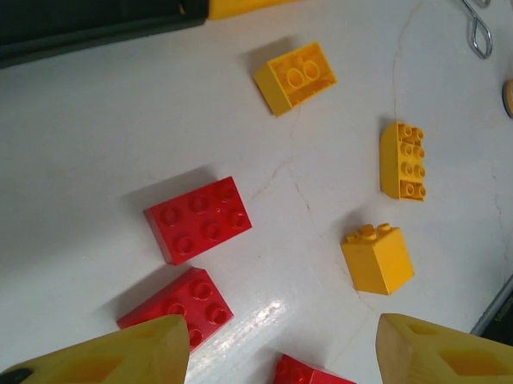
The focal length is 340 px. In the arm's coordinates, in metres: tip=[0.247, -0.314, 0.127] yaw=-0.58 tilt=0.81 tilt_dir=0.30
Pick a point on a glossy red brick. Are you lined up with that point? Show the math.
Glossy red brick: at (198, 219)
Spot straight below the gripper: (181, 299)
Offset right in the image ≈ 0.008 m
Offset up in the image ≈ 0.040 m
Image right, in the arm's axes = (cos(yaw), sin(yaw)) = (cos(-0.58), sin(-0.58)) = (0.836, -0.548)
Image up, in the arm's axes = (-sin(yaw), cos(yaw)) = (0.548, 0.836)
Move = offset right × image right + offset up × image up = 0.008 × (0.836, -0.548) + 0.040 × (0.548, 0.836) = (0.029, 0.029) m
Target = tip + move = (0.247, -0.314) + (0.029, 0.029) = (0.276, -0.285) m
Distance to move = √(0.029² + 0.029²) = 0.041 m
Lined up (within 0.02 m)? 0.041 ≥ 0.02, so no
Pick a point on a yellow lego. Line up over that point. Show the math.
Yellow lego: at (297, 75)
Spot straight below the gripper: (181, 299)
Offset right in the image ≈ 0.070 m
Offset up in the image ≈ 0.136 m
Image right, in the arm's axes = (cos(yaw), sin(yaw)) = (cos(-0.58), sin(-0.58)) = (0.836, -0.548)
Image up, in the arm's axes = (-sin(yaw), cos(yaw)) = (0.548, 0.836)
Move = offset right × image right + offset up × image up = 0.070 × (0.836, -0.548) + 0.136 × (0.548, 0.836) = (0.133, 0.075) m
Target = tip + move = (0.247, -0.314) + (0.133, 0.075) = (0.380, -0.239) m
Distance to move = √(0.133² + 0.075²) = 0.153 m
Already lined up (within 0.02 m)? 0.153 ≥ 0.02, so no
